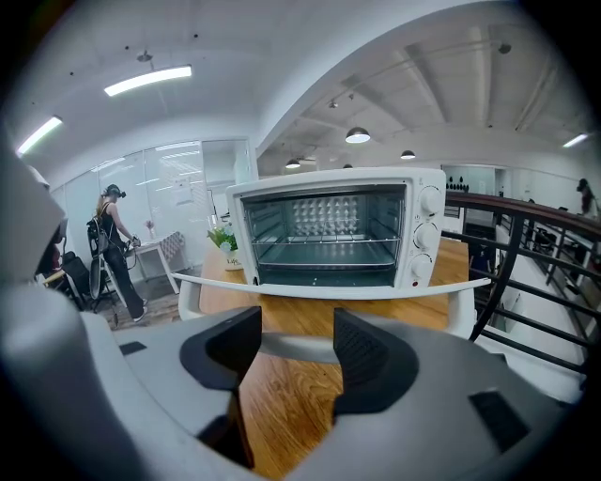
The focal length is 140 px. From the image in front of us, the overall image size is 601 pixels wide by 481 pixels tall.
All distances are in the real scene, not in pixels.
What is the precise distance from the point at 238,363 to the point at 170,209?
3.211 m

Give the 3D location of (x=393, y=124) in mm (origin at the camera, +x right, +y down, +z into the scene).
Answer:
(2942, -3587, 3255)

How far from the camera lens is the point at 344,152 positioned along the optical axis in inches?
209.61

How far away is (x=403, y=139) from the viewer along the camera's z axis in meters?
3.709

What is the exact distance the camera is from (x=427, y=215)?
20.3cm

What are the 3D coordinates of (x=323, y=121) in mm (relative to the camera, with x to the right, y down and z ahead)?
(698, -3517, 3535)

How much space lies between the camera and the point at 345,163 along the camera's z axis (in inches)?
224.41

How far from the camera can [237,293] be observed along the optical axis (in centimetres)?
37.0

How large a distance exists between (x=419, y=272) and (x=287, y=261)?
28.9 centimetres

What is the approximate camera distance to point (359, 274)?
1.052 feet

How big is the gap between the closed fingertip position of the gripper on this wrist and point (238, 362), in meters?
0.056

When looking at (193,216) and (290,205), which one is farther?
(193,216)

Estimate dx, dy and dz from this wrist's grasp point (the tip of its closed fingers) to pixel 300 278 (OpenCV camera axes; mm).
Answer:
(6, 47, 238)

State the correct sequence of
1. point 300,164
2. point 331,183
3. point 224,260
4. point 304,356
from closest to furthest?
point 304,356
point 331,183
point 224,260
point 300,164

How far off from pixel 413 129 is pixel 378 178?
222.21 inches

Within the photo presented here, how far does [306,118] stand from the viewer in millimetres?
3275

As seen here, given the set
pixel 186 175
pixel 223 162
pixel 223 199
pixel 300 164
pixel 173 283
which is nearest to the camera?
pixel 173 283

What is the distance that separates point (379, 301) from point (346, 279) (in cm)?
9.5

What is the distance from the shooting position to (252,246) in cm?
31.7

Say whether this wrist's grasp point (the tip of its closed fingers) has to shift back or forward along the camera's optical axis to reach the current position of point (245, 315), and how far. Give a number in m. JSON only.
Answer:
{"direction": "back", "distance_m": 0.031}

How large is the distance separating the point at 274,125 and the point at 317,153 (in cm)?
398.7

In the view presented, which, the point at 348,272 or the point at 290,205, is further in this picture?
the point at 290,205

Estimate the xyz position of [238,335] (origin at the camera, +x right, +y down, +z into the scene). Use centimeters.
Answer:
(-3.3, 5.3, 6.4)

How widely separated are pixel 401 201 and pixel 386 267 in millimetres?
142

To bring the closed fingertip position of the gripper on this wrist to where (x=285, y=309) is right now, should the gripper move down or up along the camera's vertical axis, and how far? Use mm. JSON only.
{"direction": "down", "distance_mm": 108}

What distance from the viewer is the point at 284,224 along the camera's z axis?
517 millimetres

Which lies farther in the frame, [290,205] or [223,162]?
[223,162]
